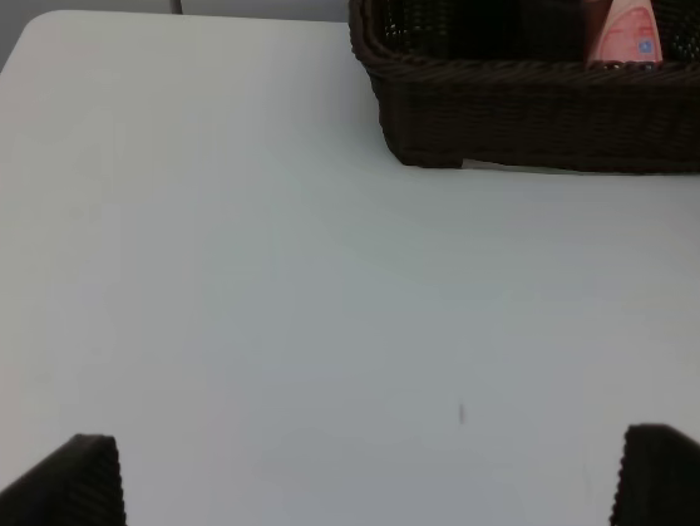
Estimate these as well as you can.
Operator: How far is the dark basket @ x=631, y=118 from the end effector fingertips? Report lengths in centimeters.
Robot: 42.2
